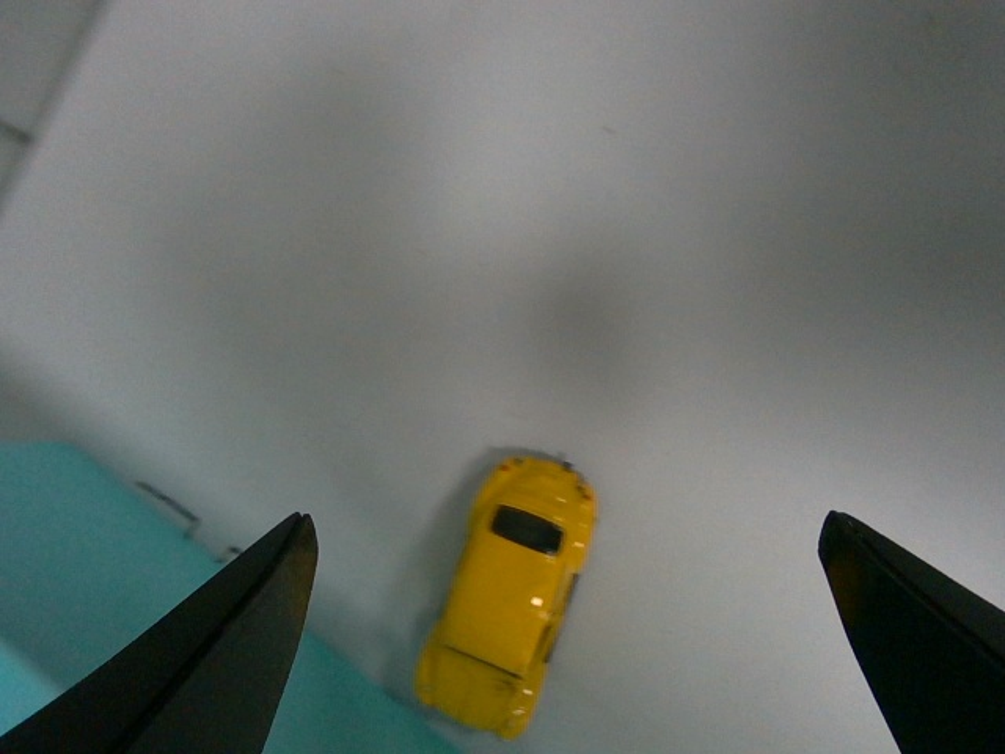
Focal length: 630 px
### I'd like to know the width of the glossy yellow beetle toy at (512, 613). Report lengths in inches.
approximately 1.6 in

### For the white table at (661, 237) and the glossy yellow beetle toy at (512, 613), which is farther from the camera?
the white table

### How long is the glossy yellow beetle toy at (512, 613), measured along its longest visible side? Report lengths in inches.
approximately 3.8 in

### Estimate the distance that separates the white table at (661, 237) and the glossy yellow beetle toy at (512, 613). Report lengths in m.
approximately 0.148 m

